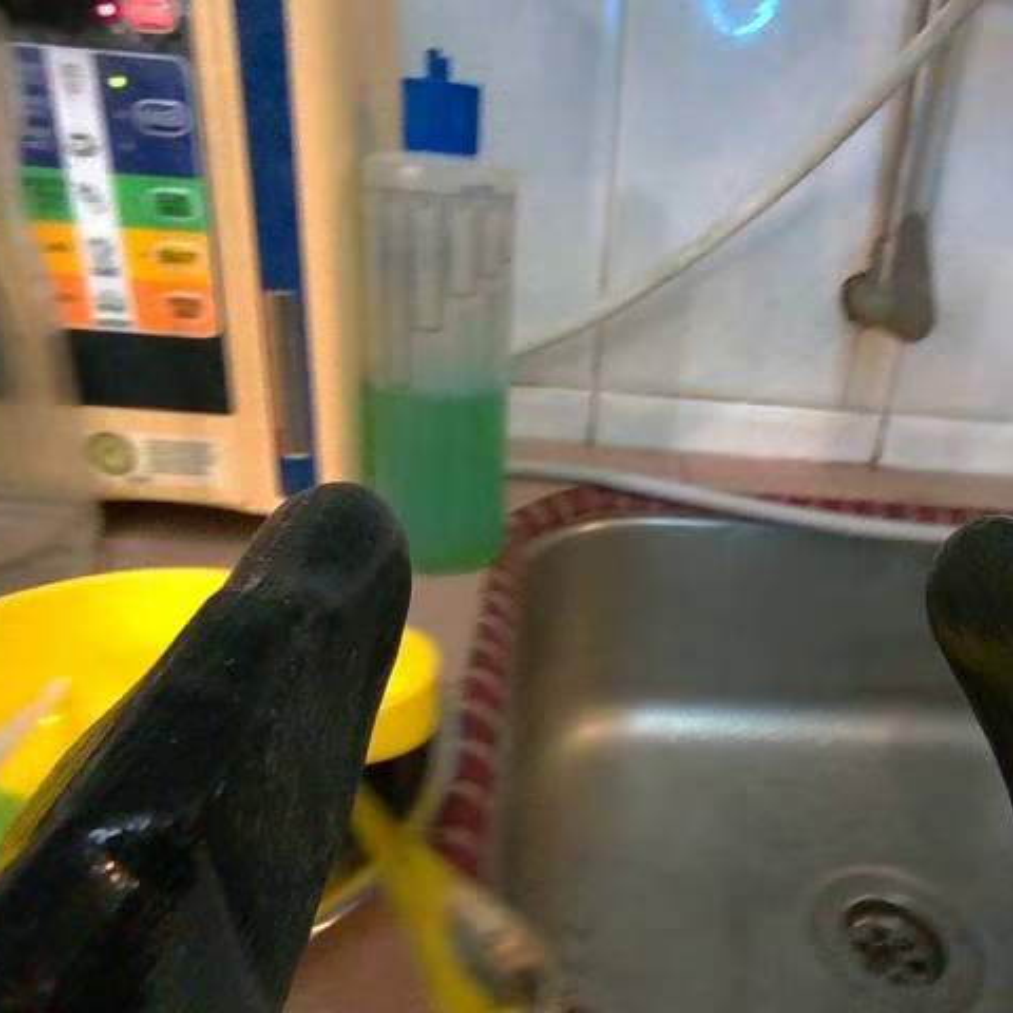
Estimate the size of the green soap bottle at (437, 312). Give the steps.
Physical size ≈ 20.7 cm
Opposite edges: (435, 571), (440, 53)
Apparent size = √((440 − 435)² + (571 − 53)²) = 518 px
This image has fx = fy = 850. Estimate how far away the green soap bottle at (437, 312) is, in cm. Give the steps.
Distance = focal length × physical size / apparent size = 850 × 20.7 / 518 = 34.0 cm
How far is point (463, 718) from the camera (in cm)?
28.9
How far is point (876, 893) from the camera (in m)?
0.44
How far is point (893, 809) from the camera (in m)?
0.49
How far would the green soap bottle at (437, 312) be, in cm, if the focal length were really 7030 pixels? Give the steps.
Distance = focal length × physical size / apparent size = 7030 × 20.7 / 518 = 280.9 cm
